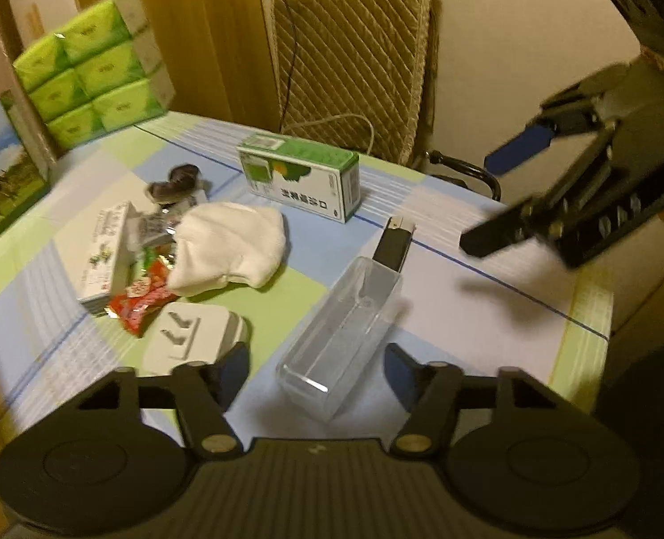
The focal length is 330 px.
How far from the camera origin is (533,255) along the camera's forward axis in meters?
0.247

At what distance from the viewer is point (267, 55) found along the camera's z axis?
2.735 feet

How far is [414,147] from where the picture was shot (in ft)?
2.427

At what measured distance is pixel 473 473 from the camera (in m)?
0.049

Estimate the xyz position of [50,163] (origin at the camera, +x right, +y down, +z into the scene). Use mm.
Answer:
(-576, -218, 470)

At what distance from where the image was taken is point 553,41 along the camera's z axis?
42.7 centimetres

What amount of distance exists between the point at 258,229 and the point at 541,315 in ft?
0.750

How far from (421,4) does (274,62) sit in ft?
1.659

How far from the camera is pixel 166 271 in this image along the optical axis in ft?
0.838

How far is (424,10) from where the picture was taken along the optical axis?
49.2cm

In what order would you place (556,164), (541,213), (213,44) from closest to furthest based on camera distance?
(541,213)
(556,164)
(213,44)

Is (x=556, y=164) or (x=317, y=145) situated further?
(x=556, y=164)

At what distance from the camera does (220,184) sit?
34.3 cm

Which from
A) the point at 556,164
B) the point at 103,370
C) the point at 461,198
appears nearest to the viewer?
the point at 103,370

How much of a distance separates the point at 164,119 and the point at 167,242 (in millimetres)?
346

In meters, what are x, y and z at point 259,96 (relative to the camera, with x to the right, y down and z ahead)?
(-0.213, -0.524, 0.889)

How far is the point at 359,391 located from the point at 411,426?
0.135 meters

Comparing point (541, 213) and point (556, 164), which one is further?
point (556, 164)

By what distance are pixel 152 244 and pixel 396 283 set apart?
0.737 ft

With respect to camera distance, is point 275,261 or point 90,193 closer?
point 275,261

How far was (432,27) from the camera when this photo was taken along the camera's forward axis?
0.534 meters

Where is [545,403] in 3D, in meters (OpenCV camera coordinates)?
(0.057, 0.036, 0.070)

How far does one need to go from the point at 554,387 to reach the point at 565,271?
0.107m
